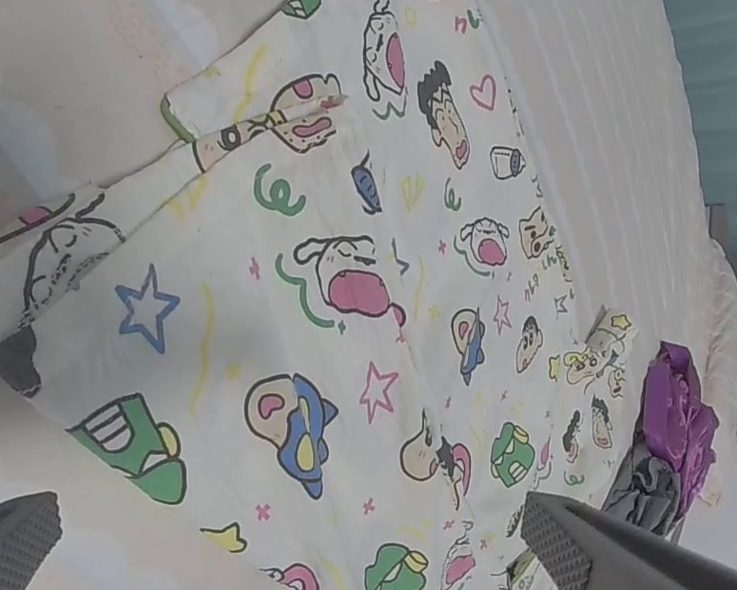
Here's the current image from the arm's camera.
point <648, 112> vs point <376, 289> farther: point <648, 112>
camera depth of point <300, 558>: 200 mm
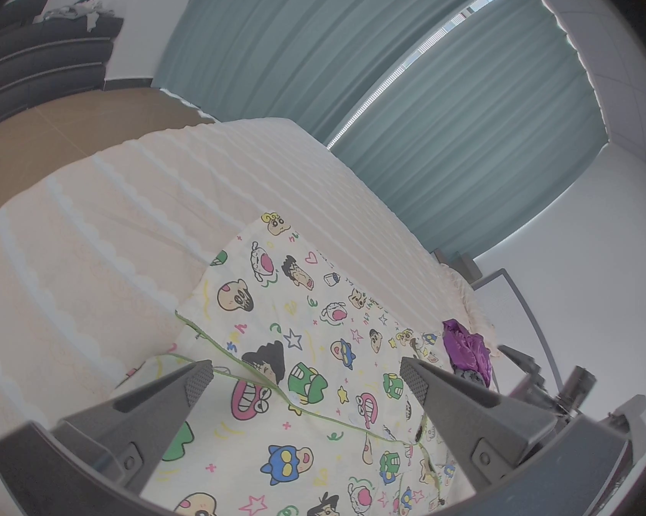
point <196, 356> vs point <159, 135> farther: point <159, 135>
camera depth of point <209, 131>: 381 mm
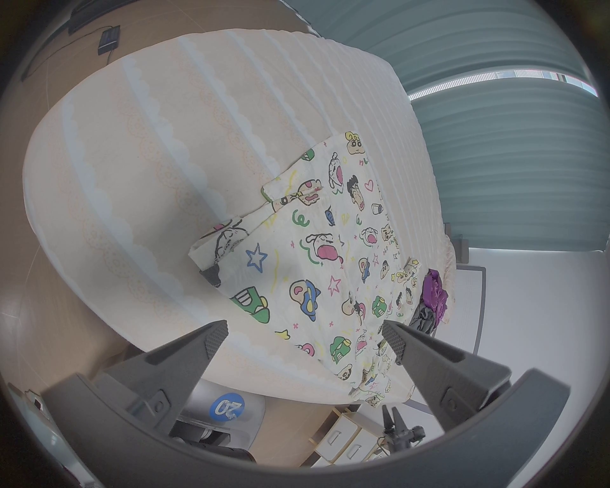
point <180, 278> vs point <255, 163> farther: point <255, 163>
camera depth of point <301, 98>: 197 mm
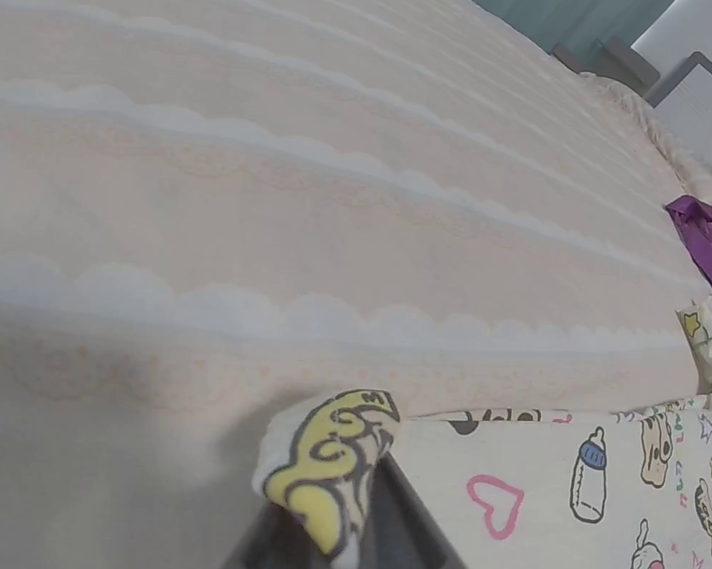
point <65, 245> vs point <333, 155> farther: point <333, 155>
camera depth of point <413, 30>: 343 mm
